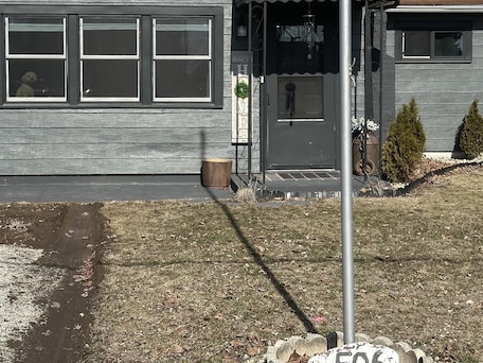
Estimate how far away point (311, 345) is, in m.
4.039
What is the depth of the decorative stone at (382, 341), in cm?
393.0
